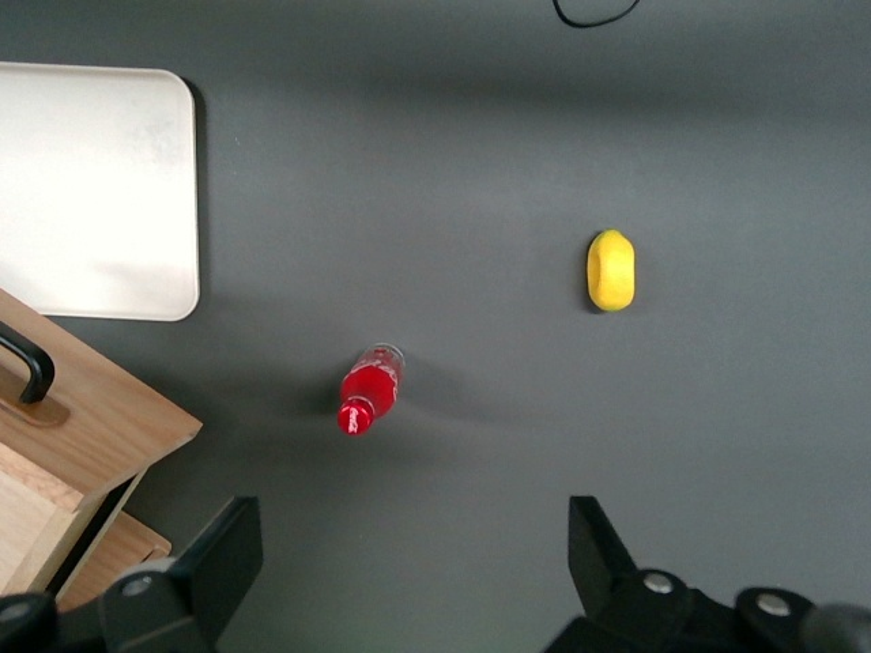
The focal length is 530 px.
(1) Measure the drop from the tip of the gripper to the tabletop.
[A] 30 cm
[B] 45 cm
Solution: B
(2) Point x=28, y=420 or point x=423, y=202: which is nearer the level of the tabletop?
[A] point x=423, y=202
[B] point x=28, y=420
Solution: A
